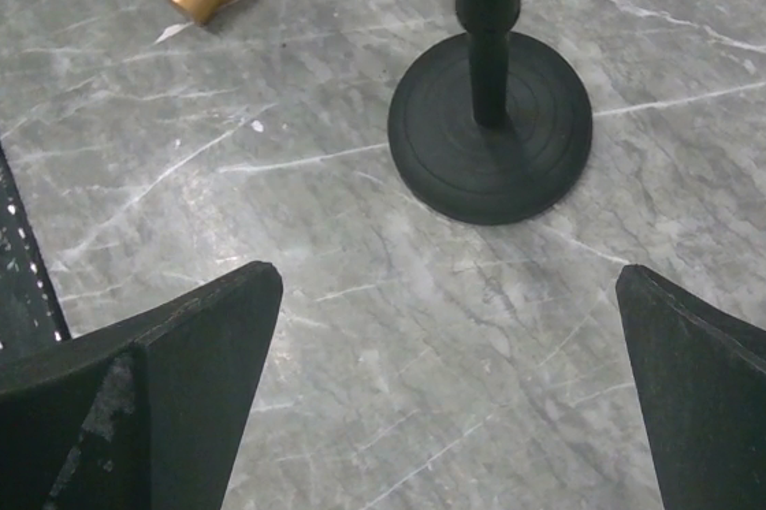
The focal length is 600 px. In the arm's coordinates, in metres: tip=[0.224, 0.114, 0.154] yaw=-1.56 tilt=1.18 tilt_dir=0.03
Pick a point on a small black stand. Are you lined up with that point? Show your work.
Small black stand: at (490, 122)
Where the gripper would land if lowered vertically: (471, 337)
Gap right in the image ≈ 0.011 m
Gap up in the image ≈ 0.105 m
Image right, in the arm's axes = (cos(yaw), sin(yaw)) = (cos(-1.56), sin(-1.56)) = (0.011, -1.000)
Image up, in the arm's axes = (-sin(yaw), cos(yaw)) = (1.000, 0.011)
Move = gap right × image right + gap up × image up = 0.011 × (0.011, -1.000) + 0.105 × (1.000, 0.011) = (0.105, -0.010) m
New position = tip + move = (0.224, 0.114) + (0.105, -0.010) = (0.329, 0.104) m
Length of the move = √(0.105² + (-0.010)²) = 0.105 m
Lined up (within 0.02 m)? 0.105 ≥ 0.02, so no
